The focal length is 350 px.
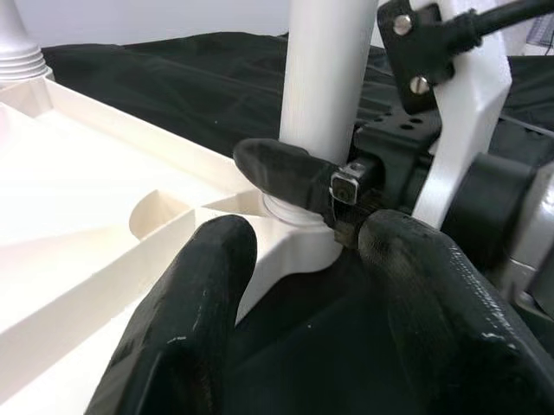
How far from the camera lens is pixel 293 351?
6.91 inches

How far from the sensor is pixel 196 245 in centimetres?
7.9

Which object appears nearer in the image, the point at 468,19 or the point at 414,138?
the point at 468,19

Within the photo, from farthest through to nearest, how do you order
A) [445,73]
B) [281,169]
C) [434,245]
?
[281,169]
[445,73]
[434,245]

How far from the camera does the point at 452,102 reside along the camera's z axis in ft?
0.347

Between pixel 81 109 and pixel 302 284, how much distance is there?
236 mm

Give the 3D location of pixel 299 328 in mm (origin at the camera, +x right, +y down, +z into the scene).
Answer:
(10, 65, 186)

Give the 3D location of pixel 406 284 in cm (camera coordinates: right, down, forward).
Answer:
(2.6, 1.6, 7.3)

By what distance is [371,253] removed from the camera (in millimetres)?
91

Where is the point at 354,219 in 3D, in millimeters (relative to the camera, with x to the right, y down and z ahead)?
(30, 6, 142)

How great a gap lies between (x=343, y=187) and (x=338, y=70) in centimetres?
4.9

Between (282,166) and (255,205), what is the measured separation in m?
0.065

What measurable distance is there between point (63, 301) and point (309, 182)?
10.5 centimetres

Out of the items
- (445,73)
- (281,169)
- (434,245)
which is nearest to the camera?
(434,245)

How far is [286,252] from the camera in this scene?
18.9 cm

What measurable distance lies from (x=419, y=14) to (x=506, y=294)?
0.090 meters

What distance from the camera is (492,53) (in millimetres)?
105

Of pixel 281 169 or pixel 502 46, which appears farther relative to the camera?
pixel 281 169

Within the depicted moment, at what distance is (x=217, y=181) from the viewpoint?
9.05 inches

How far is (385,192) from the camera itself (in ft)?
0.435

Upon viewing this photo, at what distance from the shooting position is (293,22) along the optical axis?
14.2cm

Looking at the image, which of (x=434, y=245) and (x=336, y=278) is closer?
(x=434, y=245)

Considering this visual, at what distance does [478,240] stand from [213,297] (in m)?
0.092
